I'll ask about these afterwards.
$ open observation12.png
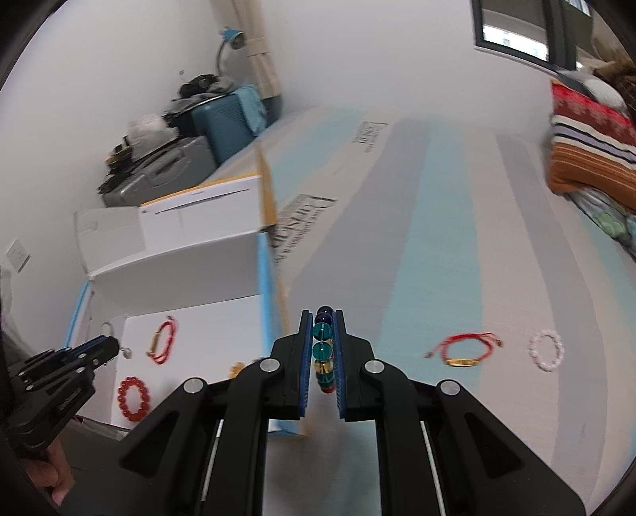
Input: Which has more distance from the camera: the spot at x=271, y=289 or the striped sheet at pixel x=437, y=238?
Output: the striped sheet at pixel x=437, y=238
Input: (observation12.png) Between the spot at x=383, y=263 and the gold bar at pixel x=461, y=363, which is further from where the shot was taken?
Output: the spot at x=383, y=263
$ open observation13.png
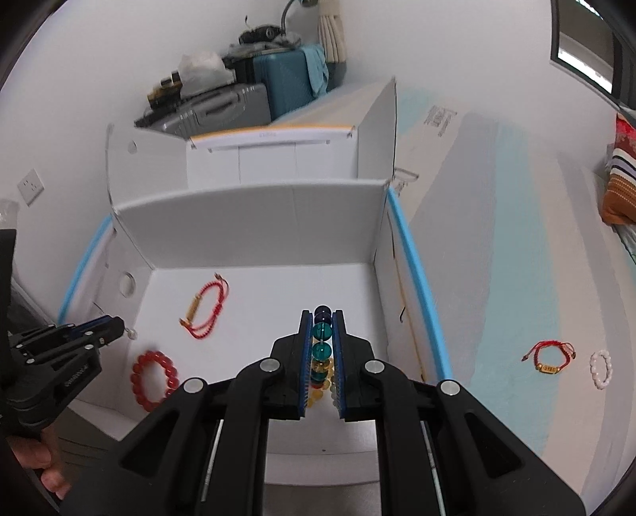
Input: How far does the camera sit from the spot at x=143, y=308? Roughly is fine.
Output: about 267 mm
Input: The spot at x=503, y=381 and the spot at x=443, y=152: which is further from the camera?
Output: the spot at x=443, y=152
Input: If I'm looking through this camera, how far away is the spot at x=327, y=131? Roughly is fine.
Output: about 415 mm
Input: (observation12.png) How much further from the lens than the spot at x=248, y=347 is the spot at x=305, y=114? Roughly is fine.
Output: about 716 mm
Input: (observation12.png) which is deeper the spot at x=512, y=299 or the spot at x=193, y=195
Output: the spot at x=193, y=195
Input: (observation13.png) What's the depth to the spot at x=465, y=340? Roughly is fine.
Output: about 236 mm
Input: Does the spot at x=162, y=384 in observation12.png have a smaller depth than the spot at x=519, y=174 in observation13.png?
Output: yes
